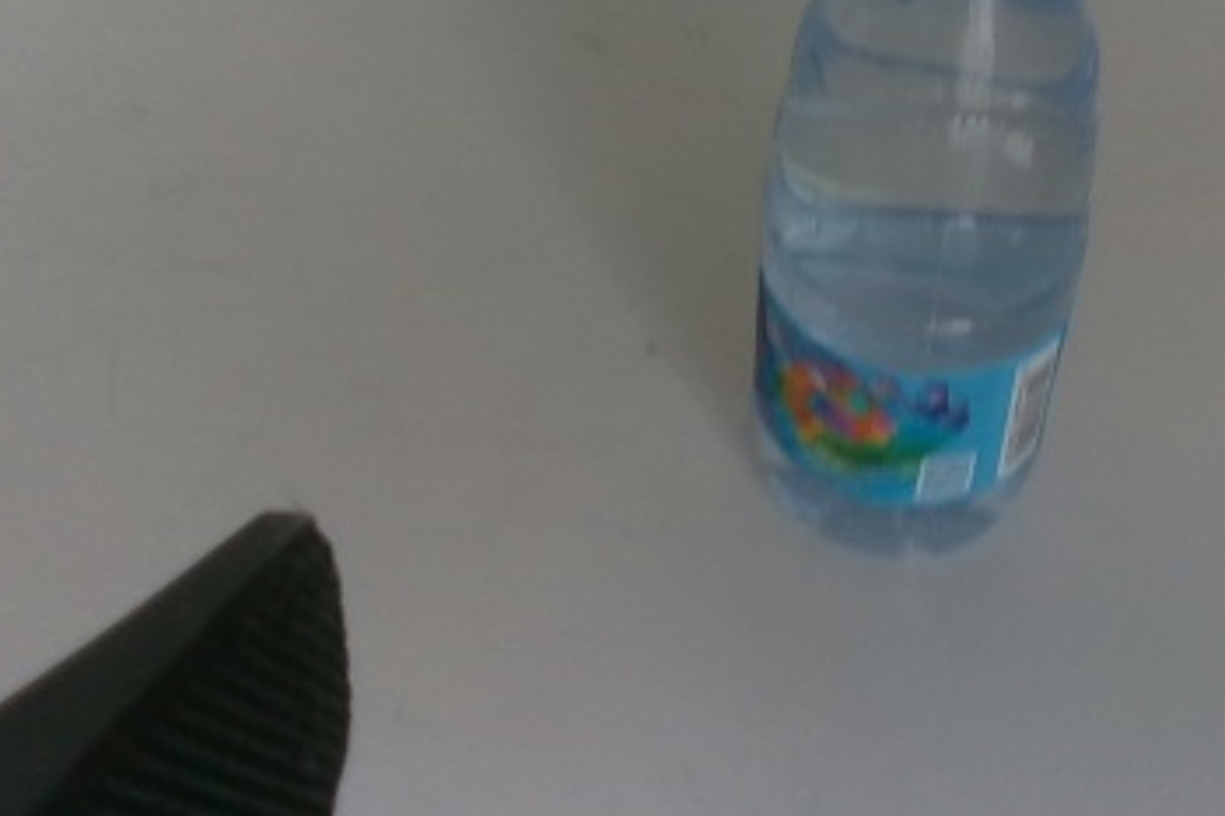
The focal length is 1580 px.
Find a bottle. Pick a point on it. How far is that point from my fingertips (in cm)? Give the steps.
Where the fingertips would meet: pixel (832, 620), depth ~ 11.9 cm
Bottle: pixel (936, 117), depth ~ 27.5 cm
Ahead = object depth - fingertip depth = 27.5 - 11.9 = 15.6 cm
Right of the fingertips ~ 2.7 cm
Down from the fingertips ~ -4.6 cm
Distance = sqrt(ahead**2 + right**2 + down**2) = sqrt(15.6**2 + 2.7**2 + (-4.6)**2) = 16.5 cm
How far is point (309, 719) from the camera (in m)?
0.110
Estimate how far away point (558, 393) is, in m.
0.375
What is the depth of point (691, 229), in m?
0.423
